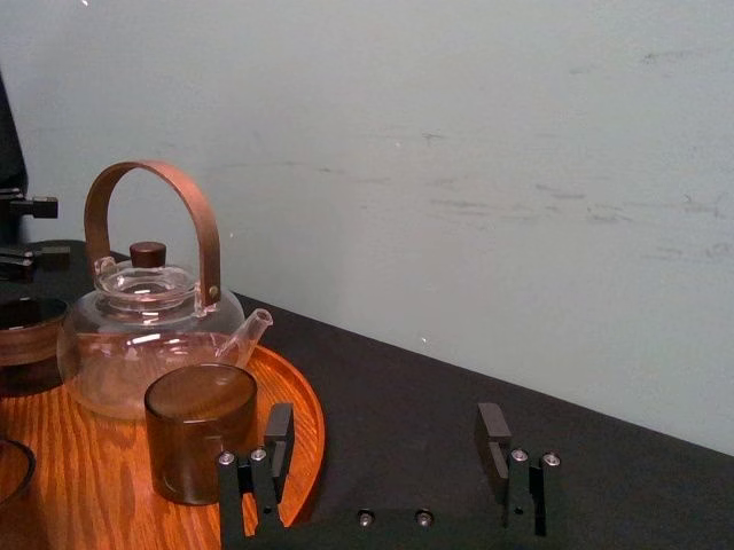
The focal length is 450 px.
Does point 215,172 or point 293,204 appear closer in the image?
point 293,204

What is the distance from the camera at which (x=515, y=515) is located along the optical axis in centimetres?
13.8

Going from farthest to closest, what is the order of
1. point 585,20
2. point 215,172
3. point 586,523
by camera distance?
1. point 215,172
2. point 585,20
3. point 586,523

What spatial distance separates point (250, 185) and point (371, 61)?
221 millimetres

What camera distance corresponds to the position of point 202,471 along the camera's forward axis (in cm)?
26.1

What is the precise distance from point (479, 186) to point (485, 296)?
0.106 meters

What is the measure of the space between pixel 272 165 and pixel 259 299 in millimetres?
180

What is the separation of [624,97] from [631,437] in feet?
0.894

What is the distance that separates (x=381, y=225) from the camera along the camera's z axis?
19.17 inches

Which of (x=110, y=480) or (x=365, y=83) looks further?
(x=365, y=83)

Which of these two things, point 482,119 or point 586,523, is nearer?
point 586,523

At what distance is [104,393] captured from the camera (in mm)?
325

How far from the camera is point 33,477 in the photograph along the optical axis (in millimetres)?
209

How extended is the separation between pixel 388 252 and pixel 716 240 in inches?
11.24

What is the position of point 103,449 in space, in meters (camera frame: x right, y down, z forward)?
(-0.186, 0.117, 0.313)

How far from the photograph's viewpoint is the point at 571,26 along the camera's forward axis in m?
0.354

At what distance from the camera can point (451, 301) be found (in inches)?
18.22

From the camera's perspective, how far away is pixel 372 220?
0.492m

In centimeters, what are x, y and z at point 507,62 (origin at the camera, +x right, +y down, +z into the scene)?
(11.8, -18.9, 38.5)

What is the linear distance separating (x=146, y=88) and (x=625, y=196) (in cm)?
63.4

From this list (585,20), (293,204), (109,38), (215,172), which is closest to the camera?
(585,20)

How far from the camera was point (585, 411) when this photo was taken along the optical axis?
1.321 ft

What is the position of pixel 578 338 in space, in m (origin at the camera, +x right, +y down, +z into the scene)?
(0.188, 0.051, 0.405)
